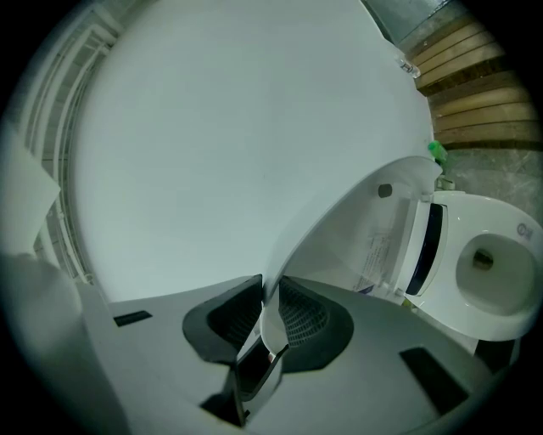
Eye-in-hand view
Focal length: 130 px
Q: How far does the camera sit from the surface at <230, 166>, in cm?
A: About 37.9 cm from the camera.
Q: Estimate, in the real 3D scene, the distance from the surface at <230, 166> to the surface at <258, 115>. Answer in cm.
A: Estimated: 19.0 cm.
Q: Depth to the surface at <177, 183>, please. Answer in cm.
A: The surface at <177, 183> sits about 37.8 cm away.
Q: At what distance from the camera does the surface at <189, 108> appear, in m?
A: It's 0.324 m away.
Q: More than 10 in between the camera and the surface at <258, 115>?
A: yes
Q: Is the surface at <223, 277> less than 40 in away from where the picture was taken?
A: yes
